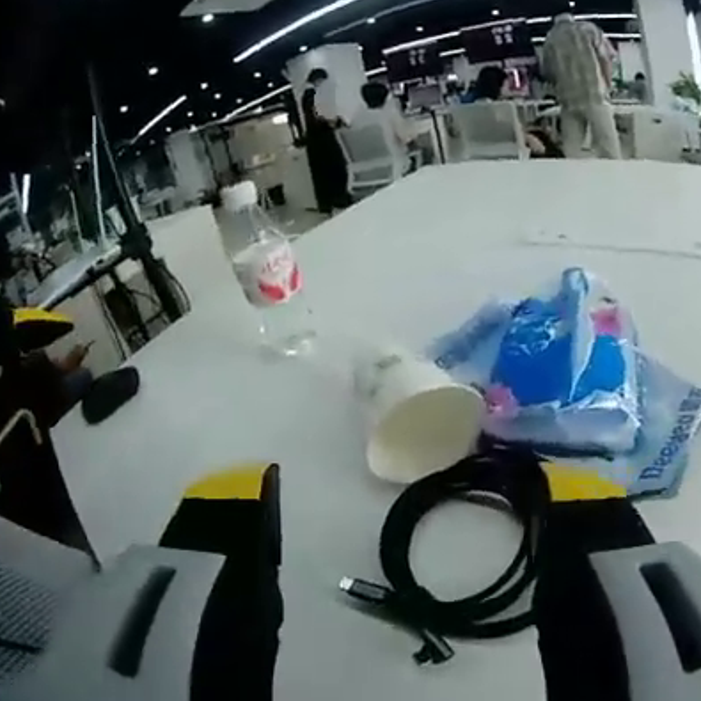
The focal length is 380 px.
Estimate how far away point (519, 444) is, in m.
0.206
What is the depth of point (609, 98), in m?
2.051
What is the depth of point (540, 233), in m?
0.509
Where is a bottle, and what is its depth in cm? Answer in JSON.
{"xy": [263, 259], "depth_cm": 32.1}
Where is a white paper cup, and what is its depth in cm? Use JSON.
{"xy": [425, 419], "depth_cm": 21.1}
